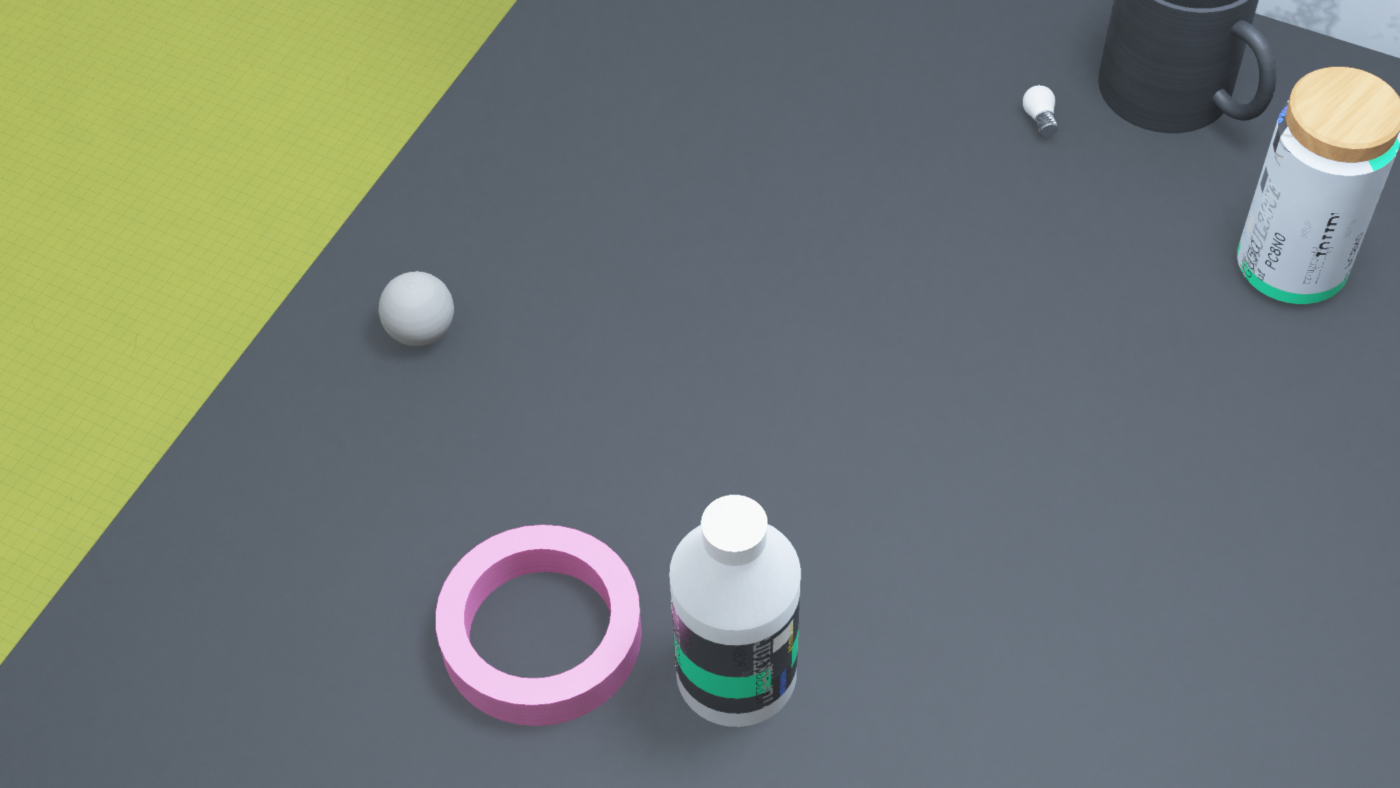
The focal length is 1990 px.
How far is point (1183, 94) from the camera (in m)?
1.209
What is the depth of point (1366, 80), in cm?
107.2
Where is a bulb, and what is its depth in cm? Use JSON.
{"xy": [1041, 109], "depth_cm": 123.0}
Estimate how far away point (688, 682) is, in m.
0.995
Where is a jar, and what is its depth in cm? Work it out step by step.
Position in the image: (1320, 184)
Edges: (1274, 298), (1362, 71)
Size in the image = sqrt((1362 - 1274)^2 + (298 - 71)^2) = 243 px
Real size: about 14.2 cm
Depth = focal length * real size / size in the image = 1990 * 14.2 / 243 = 116.3 cm
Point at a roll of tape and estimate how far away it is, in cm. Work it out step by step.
Position in the image: (515, 562)
Edges: (441, 649), (638, 600)
Size in the image = sqrt((638 - 441)^2 + (649 - 600)^2) = 203 px
Real size: about 10.3 cm
Depth = focal length * real size / size in the image = 1990 * 10.3 / 203 = 101.0 cm
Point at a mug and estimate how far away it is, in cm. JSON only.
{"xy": [1182, 62], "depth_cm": 118.7}
